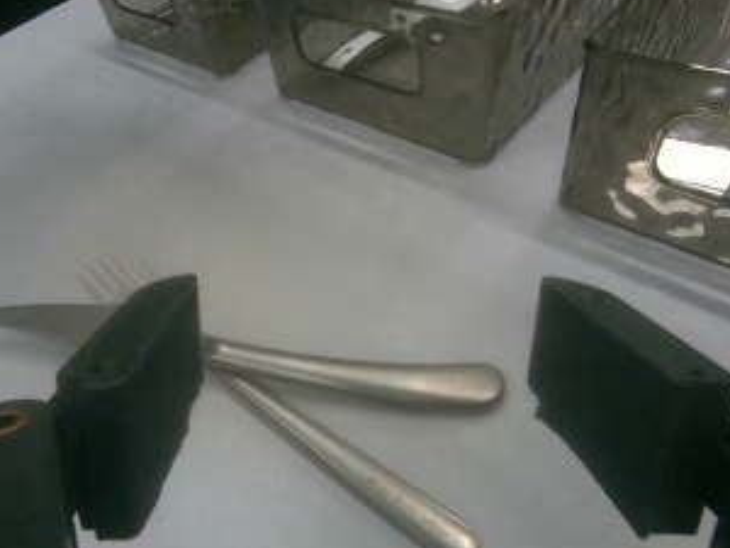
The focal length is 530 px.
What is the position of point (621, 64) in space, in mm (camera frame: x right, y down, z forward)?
(87, -71, 187)

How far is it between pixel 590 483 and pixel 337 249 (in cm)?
13.6

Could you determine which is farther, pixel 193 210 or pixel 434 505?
pixel 193 210

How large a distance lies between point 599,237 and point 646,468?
17.6 centimetres

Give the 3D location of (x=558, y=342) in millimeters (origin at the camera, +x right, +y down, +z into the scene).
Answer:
(34, 12, 96)

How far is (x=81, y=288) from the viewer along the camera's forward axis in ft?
0.817

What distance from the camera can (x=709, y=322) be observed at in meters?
0.205

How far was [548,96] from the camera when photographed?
299 millimetres

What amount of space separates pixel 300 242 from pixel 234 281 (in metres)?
0.037

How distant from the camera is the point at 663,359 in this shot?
2.95 inches

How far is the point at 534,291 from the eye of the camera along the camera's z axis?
0.727ft

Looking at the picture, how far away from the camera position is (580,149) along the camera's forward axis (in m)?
0.222

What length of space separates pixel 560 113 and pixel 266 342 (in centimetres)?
20.0

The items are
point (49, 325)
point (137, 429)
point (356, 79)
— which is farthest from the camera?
point (356, 79)

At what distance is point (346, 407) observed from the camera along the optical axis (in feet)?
0.642

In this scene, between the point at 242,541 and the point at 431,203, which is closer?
the point at 242,541

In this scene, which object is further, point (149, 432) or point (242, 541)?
point (242, 541)

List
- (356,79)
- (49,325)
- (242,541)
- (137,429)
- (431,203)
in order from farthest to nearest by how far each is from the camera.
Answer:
1. (356,79)
2. (431,203)
3. (49,325)
4. (242,541)
5. (137,429)

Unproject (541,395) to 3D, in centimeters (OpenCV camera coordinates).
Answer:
(3.3, 2.3, 10.2)

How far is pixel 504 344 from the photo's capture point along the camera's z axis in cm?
20.8

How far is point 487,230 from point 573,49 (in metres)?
0.126

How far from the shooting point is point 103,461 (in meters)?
0.065

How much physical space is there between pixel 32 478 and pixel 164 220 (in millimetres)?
238
